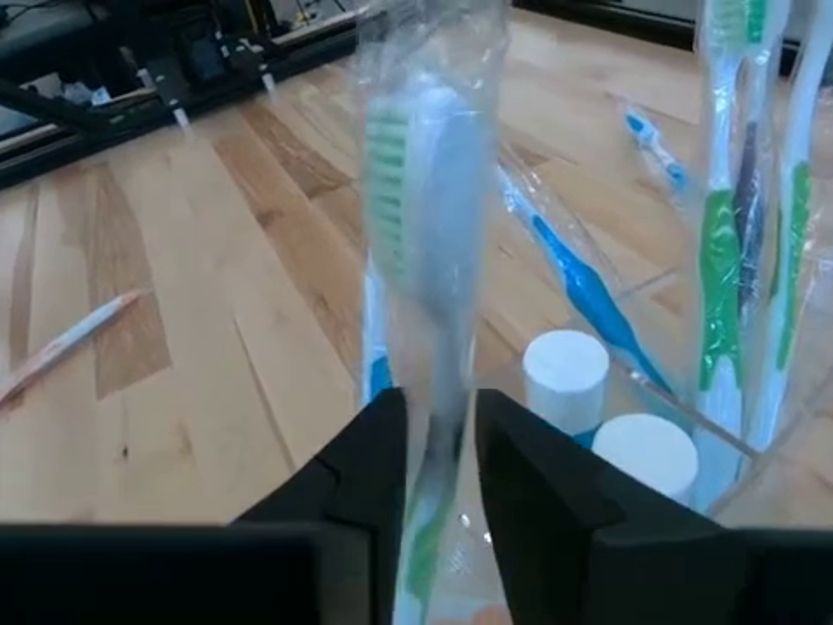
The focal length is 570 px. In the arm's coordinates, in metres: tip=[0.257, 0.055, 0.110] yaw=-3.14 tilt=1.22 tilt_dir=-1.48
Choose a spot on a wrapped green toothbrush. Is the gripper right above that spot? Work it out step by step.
Wrapped green toothbrush: at (427, 165)
Going straight down, the gripper lands at: (441, 410)
Error right in the picture ≈ 0.006 m (measured parallel to the ground, though from here the point appears left of the landing spot)
Error up in the picture ≈ 0.010 m
Picture right, in the arm's axes = (cos(yaw), sin(yaw)) = (cos(-3.14), sin(-3.14)) = (-1.000, -0.002)
Picture up, in the arm's axes = (-sin(yaw), cos(yaw)) = (0.002, -1.000)
Move = error right × picture right + error up × picture up = 0.006 × (-1.000, -0.002) + 0.010 × (0.002, -1.000) = (-0.006, -0.010) m
Goal = tip + move = (0.257, 0.055) + (-0.006, -0.010) = (0.251, 0.045) m
Length of the move = √((-0.006)² + (-0.010)²) = 0.012 m
Lined up (within 0.02 m)? 0.012 < 0.02, so yes
